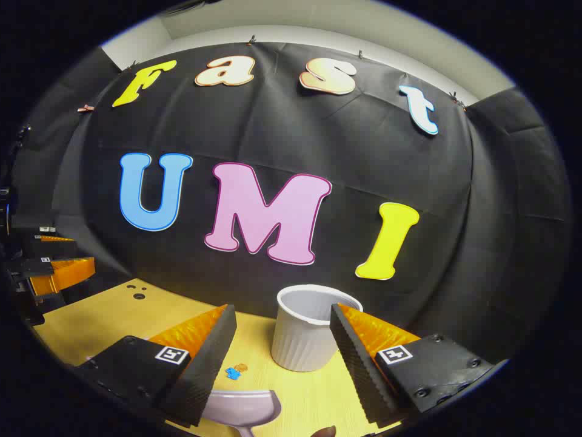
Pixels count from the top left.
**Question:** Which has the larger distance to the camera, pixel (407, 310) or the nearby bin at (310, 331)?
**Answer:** pixel (407, 310)

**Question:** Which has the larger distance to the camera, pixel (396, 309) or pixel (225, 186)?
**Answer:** pixel (396, 309)

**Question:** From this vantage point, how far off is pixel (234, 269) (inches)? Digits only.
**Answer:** 24.4

